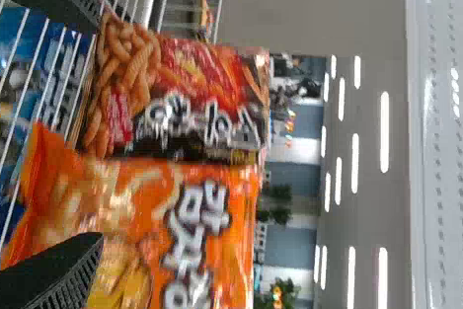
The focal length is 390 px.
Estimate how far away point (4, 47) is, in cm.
40.8
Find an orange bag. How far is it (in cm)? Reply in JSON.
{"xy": [176, 221], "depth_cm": 33.8}
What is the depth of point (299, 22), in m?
2.242
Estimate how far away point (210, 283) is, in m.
0.342
